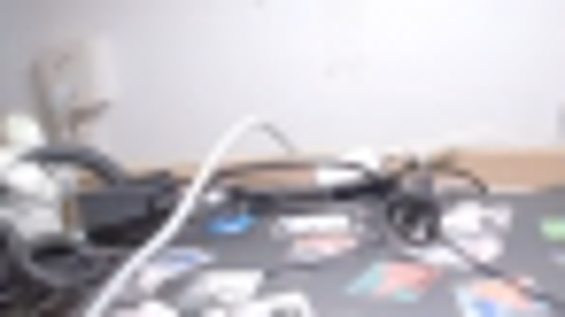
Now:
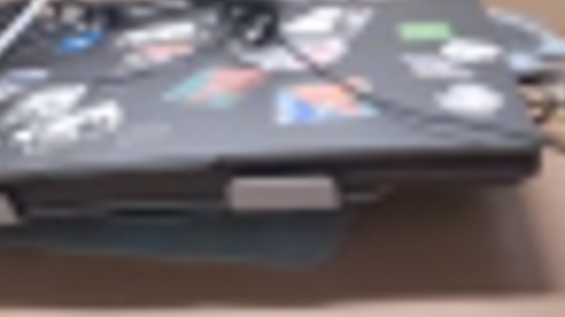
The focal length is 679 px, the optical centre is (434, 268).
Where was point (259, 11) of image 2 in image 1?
[421, 212]
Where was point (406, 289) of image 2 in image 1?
out of view
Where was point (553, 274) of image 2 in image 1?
out of view
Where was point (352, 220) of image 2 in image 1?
out of view
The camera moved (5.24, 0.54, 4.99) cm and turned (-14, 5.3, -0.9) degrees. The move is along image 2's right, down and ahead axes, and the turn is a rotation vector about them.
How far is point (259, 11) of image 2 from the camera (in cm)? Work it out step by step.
Match in image 1: (421, 212)
Lens distortion: too large to triangulate
Depth ≈ 35.2 cm
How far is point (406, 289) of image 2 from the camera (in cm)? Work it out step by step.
Match in image 1: out of view, so can't triangulate
Depth ≈ 29.2 cm
